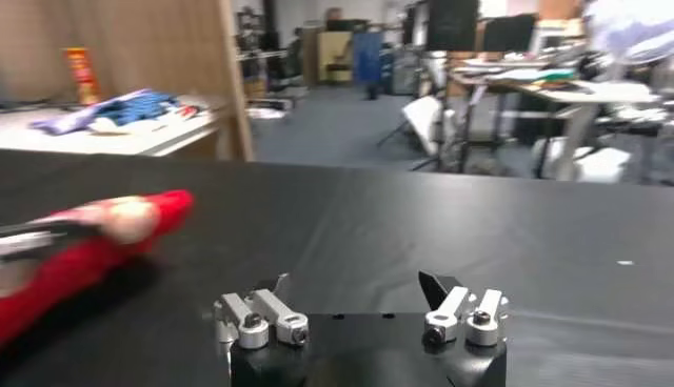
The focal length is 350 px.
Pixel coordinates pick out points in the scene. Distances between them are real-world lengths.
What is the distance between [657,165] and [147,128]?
3.362 meters

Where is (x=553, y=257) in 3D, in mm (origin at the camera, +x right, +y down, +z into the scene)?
(240, 67, 389)

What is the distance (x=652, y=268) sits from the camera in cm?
36.9

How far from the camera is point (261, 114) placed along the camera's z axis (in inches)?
179.08

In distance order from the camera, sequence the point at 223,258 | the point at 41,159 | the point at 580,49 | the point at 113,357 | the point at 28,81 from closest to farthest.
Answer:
the point at 113,357, the point at 223,258, the point at 41,159, the point at 28,81, the point at 580,49

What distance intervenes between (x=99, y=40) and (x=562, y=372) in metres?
1.784

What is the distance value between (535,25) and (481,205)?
3.699 m

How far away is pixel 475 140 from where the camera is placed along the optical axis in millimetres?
3283

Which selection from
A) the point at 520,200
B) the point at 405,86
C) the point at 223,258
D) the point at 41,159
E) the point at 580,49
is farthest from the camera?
the point at 405,86

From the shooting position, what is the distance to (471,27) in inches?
74.05

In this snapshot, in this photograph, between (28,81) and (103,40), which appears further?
(28,81)

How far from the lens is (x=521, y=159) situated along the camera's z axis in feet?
9.721

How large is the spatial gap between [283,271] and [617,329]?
309mm

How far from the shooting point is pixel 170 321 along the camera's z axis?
1.024 feet

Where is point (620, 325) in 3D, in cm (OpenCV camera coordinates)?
(24.2, 11.0, 29.8)

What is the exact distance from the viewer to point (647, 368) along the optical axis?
0.260 m

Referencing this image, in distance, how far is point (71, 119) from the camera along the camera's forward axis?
3.137ft

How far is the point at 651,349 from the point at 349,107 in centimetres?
501.7

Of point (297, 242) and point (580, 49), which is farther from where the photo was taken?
point (580, 49)

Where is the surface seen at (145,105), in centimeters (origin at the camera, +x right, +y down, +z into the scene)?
(-55.0, -26.0, 98.0)

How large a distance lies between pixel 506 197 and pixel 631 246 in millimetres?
165

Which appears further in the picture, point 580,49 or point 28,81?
point 580,49

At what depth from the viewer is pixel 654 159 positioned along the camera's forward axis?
8.552ft
